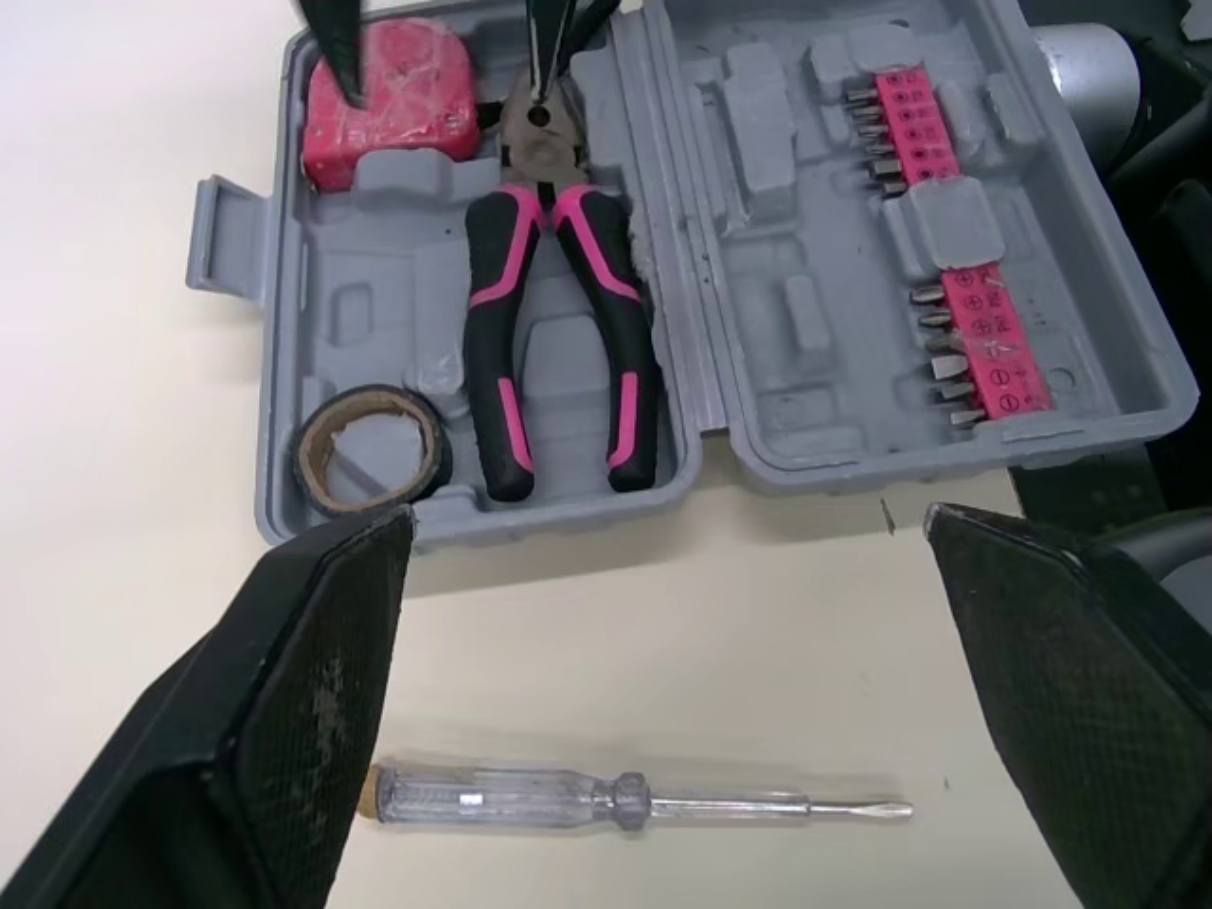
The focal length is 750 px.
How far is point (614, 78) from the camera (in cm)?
24.8
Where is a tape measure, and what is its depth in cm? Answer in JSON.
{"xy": [389, 95], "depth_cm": 25.0}
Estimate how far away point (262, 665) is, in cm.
6.1
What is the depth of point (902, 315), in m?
0.22
